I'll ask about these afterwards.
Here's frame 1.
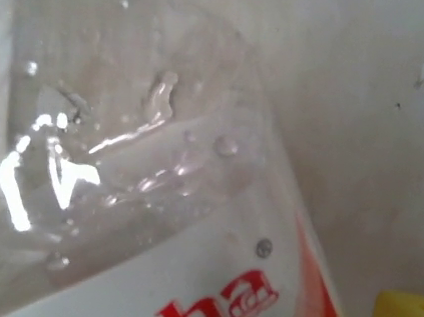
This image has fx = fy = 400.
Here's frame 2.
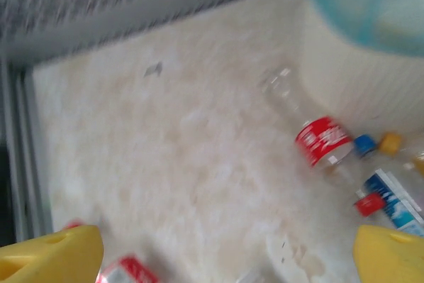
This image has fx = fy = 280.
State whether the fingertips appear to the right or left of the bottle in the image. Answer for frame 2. left
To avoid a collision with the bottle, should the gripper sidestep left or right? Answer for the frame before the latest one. right
